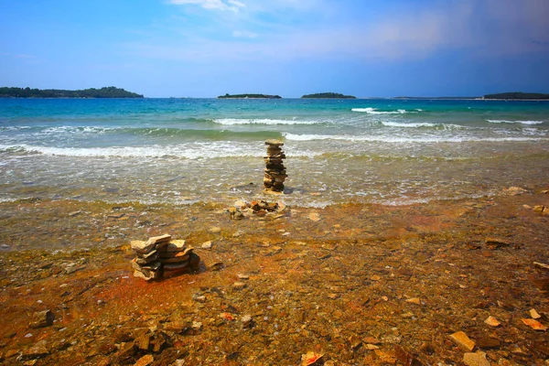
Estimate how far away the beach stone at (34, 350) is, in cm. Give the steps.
Edges: (19, 357), (48, 347)
Real size: about 29.3 cm
Size in pixels = sqrt((48 - 19)^2 + (357 - 347)^2) = 31 px
Focal length: about 310 px
Depth = focal length * real size / size in pixels = 310 * 29.3 / 31 = 293.0 cm
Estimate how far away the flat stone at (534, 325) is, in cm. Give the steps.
Edges: (523, 318), (545, 330)
Real size: about 26.8 cm
Size in pixels = sqrt((545 - 523)^2 + (330 - 318)^2) = 25 px
Depth = focal length * real size / size in pixels = 310 * 26.8 / 25 = 332.3 cm
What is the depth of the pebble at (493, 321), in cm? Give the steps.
Edges: (486, 318), (499, 326)
Real size: about 15.9 cm
Size in pixels = sqrt((499 - 486)^2 + (326 - 318)^2) = 15 px
Depth = focal length * real size / size in pixels = 310 * 15.9 / 15 = 328.6 cm
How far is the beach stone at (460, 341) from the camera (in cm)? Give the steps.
Edges: (453, 332), (472, 350)
Real size: about 25.8 cm
Size in pixels = sqrt((472 - 453)^2 + (350 - 332)^2) = 26 px
Depth = focal length * real size / size in pixels = 310 * 25.8 / 26 = 307.6 cm
